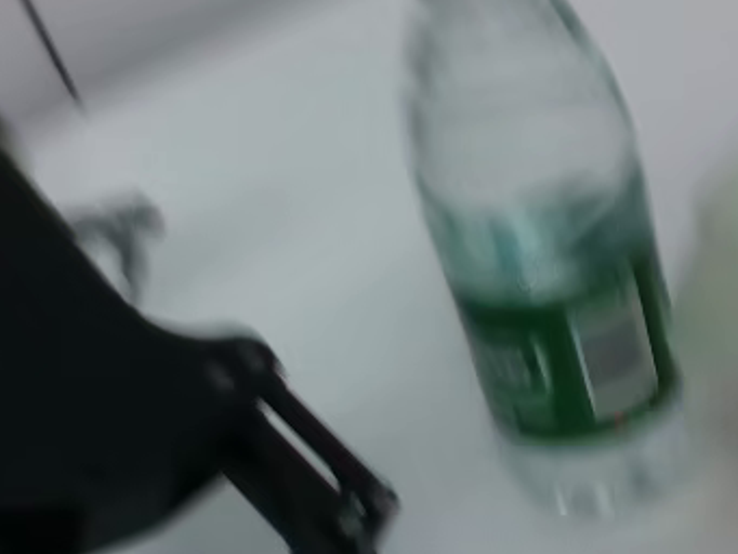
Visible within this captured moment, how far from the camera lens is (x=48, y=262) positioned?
28.6 cm

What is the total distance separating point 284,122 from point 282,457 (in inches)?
15.78

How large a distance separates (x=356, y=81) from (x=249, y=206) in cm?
11.0

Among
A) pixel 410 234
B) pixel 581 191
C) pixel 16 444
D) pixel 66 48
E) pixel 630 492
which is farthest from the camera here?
pixel 66 48

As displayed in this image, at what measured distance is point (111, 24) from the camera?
77.0cm

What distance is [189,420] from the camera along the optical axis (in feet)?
0.868

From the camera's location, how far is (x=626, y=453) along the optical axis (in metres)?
0.372

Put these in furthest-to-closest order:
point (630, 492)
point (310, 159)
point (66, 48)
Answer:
point (66, 48)
point (310, 159)
point (630, 492)

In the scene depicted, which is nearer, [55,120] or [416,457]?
[416,457]

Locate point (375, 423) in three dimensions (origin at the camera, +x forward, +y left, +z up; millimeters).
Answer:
(452, -2, -51)

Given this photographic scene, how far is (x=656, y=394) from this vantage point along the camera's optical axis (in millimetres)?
367

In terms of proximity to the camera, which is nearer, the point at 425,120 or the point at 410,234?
the point at 425,120

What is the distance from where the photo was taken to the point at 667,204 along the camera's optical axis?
50.7 cm

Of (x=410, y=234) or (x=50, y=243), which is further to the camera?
(x=410, y=234)

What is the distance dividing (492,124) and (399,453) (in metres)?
0.147

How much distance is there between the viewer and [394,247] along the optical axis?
540 mm

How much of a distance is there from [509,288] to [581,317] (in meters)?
0.020

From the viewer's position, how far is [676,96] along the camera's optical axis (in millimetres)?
568

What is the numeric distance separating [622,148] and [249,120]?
14.51 inches

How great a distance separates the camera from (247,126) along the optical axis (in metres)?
0.676

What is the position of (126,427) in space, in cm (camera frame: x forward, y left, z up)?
(25.9, 4.8, -3.0)

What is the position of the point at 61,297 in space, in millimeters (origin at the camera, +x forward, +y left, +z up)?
(279, 66, -4)

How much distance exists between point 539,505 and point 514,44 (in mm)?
148
